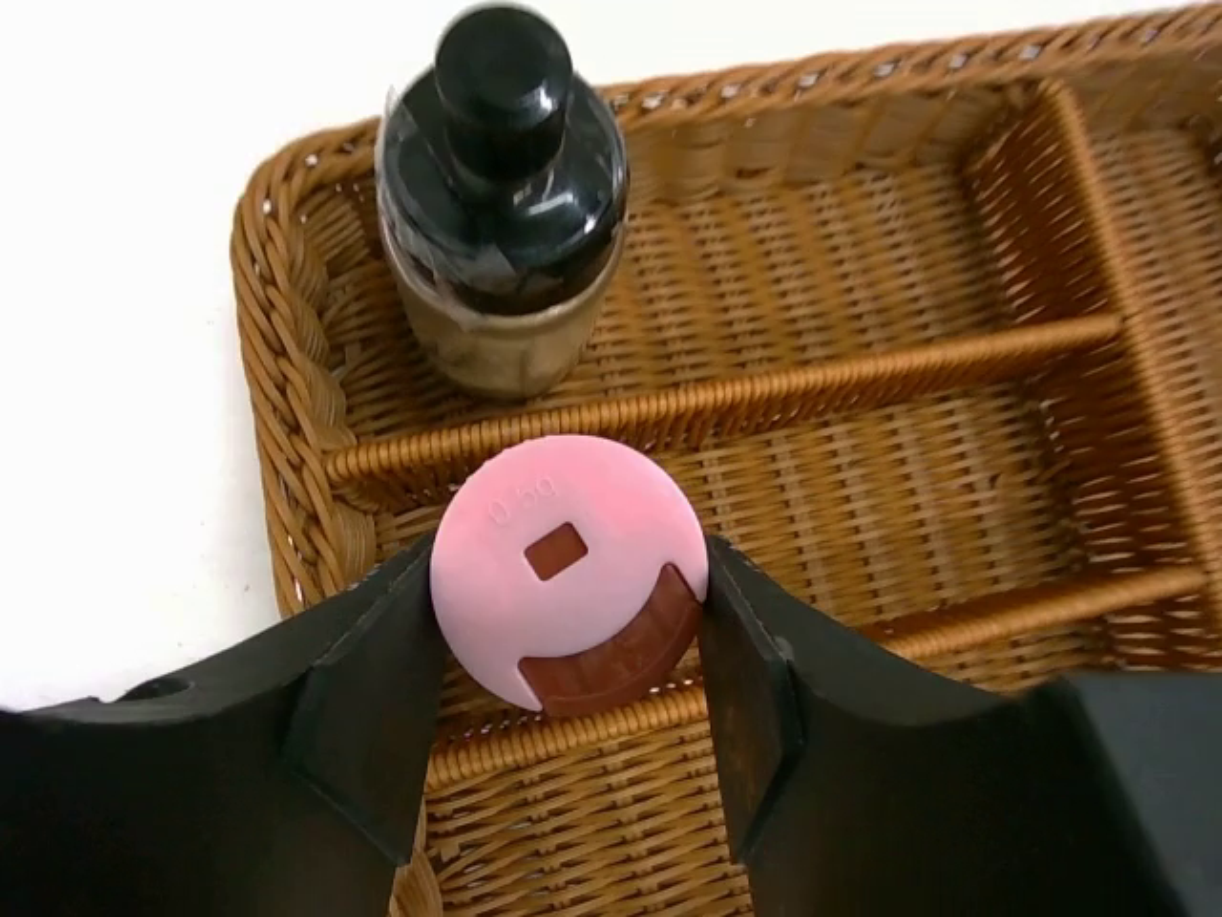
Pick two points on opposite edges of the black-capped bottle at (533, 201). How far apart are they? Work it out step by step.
Real span ≈ 5.5 cm
Edges: (379, 201), (625, 201)
Span in pixels = 625 - 379 = 246 px
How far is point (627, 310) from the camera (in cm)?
27.8
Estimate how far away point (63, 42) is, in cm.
28.4
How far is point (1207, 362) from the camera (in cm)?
29.4
